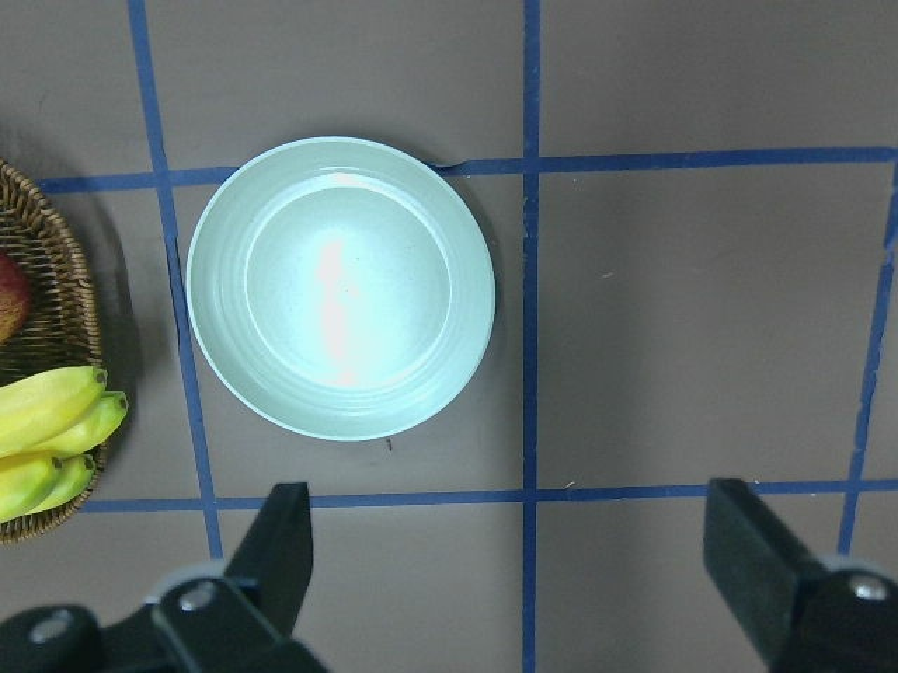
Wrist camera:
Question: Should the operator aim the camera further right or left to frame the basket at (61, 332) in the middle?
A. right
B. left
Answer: B

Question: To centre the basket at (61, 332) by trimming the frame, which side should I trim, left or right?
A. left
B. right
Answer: B

